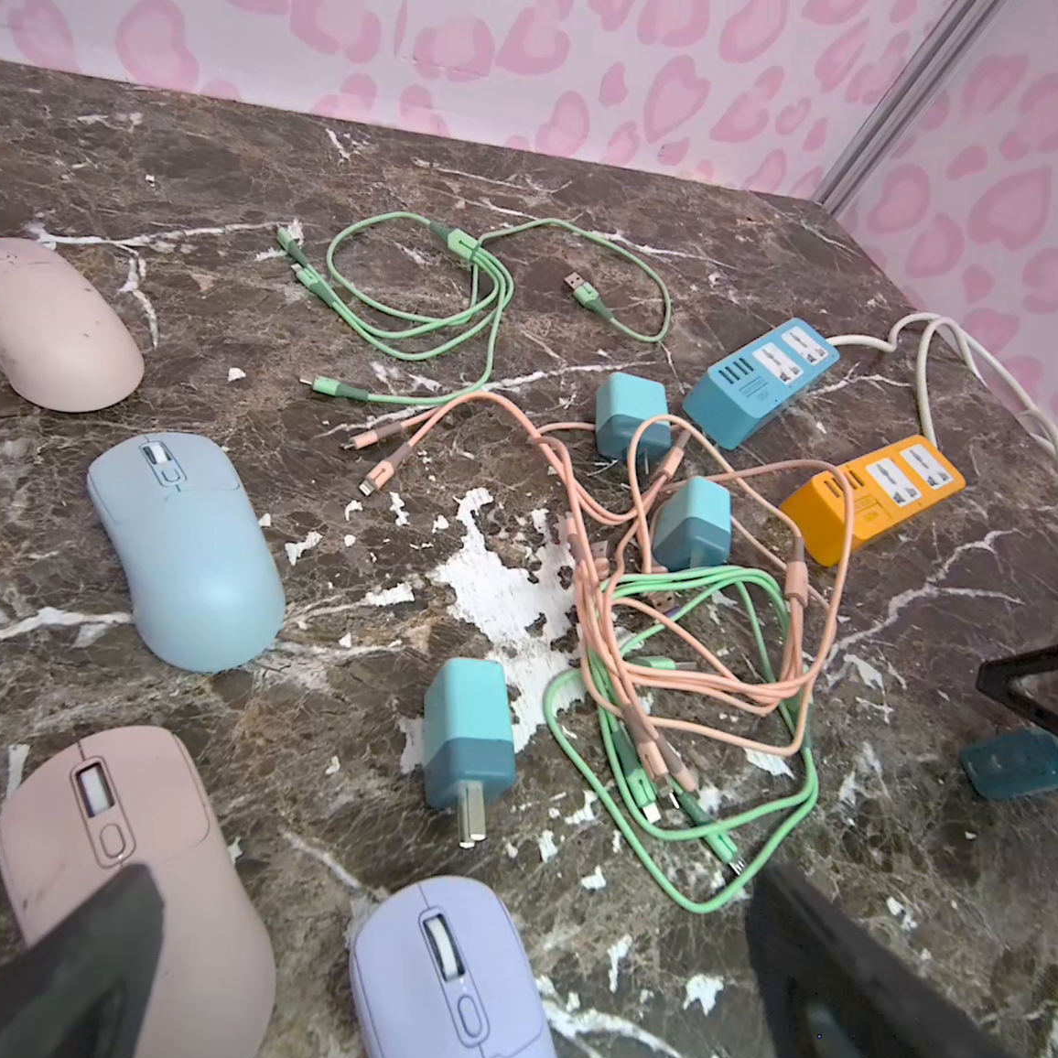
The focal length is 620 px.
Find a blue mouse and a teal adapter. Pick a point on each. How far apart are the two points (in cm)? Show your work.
Blue mouse: pixel (166, 486), depth ≈ 25.3 cm
Teal adapter: pixel (470, 757), depth ≈ 22.5 cm
Gap across the image ≈ 15.7 cm
Depth gap = 25.3 - 22.5 = 2.8 cm
Distance = √(gap across the image² + depth gap²) = √(15.7² + 2.8²) = 15.9 cm
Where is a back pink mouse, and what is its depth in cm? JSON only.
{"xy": [19, 303], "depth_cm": 27.8}
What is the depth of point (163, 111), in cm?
45.3
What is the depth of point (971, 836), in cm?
32.6
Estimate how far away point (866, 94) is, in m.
0.712
